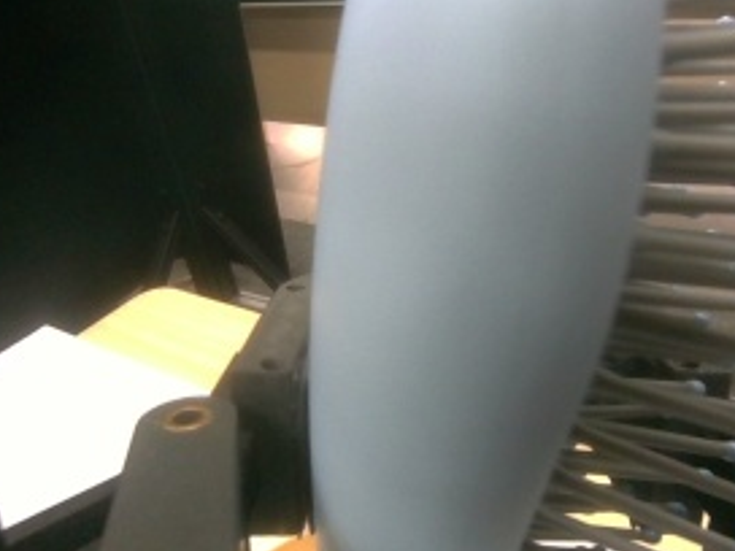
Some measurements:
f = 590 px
closest to lens, the surface at (182, 76) or the surface at (566, 303)	surface at (566, 303)
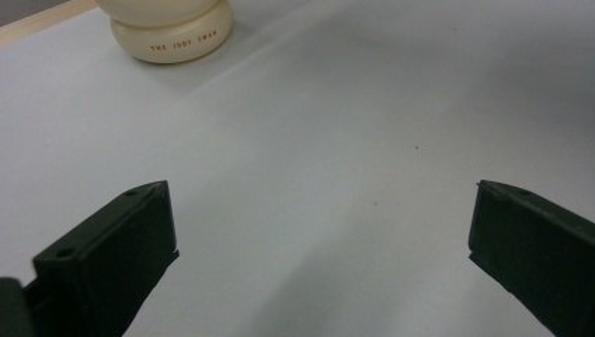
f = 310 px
closest to lens, the surface at (452, 270) or the surface at (107, 230)	surface at (107, 230)
